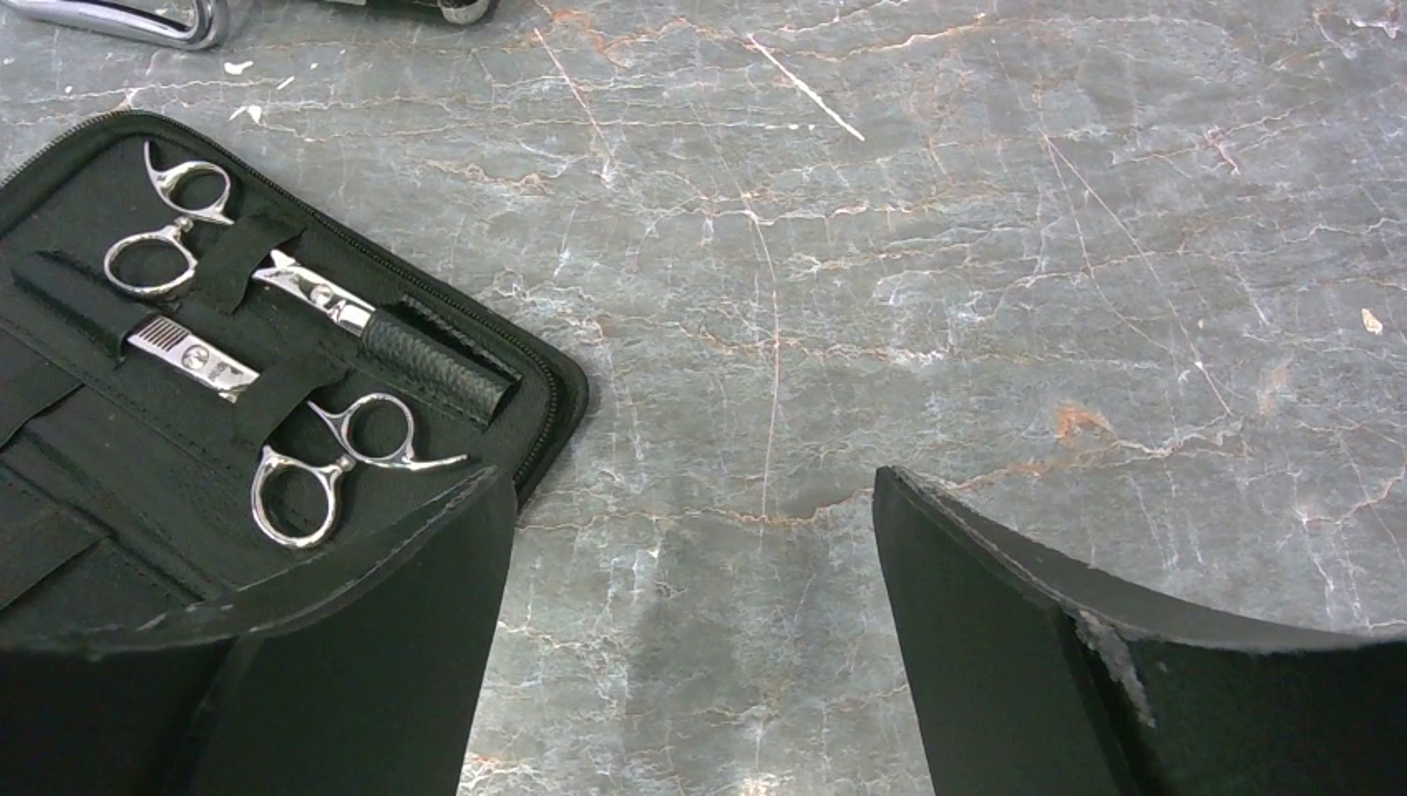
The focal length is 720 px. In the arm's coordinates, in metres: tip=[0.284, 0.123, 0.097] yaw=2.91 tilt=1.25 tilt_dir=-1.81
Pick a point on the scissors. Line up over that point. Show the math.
Scissors: at (163, 339)
Going straight down, the gripper lands at: (691, 549)
Gap right in the picture ≈ -0.176 m
Gap up in the picture ≈ 0.066 m
Picture right, in the arm's axes = (cos(yaw), sin(yaw)) = (cos(2.91), sin(2.91)) = (-0.973, 0.230)
Picture up, in the arm's axes = (-sin(yaw), cos(yaw)) = (-0.230, -0.973)
Move = gap right × picture right + gap up × picture up = -0.176 × (-0.973, 0.230) + 0.066 × (-0.230, -0.973) = (0.156, -0.105) m
Target = tip + move = (0.284, 0.123) + (0.156, -0.105) = (0.440, 0.018) m
Length of the move = √(0.156² + (-0.105)²) = 0.188 m
Lined up already (within 0.02 m)? 0.188 ≥ 0.02, so no
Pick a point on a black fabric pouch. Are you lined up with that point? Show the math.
Black fabric pouch: at (231, 662)
Going straight down, the gripper lands at: (691, 549)
Gap right in the picture ≈ -0.040 m
Gap up in the picture ≈ -0.036 m
Picture right, in the arm's axes = (cos(yaw), sin(yaw)) = (cos(2.91), sin(2.91)) = (-0.973, 0.230)
Picture up, in the arm's axes = (-sin(yaw), cos(yaw)) = (-0.230, -0.973)
Move = gap right × picture right + gap up × picture up = -0.040 × (-0.973, 0.230) + (-0.036) × (-0.230, -0.973) = (0.047, 0.026) m
Target = tip + move = (0.284, 0.123) + (0.047, 0.026) = (0.331, 0.149) m
Length of the move = √(0.047² + 0.026²) = 0.054 m
Lined up (within 0.02 m)? 0.054 ≥ 0.02, so no
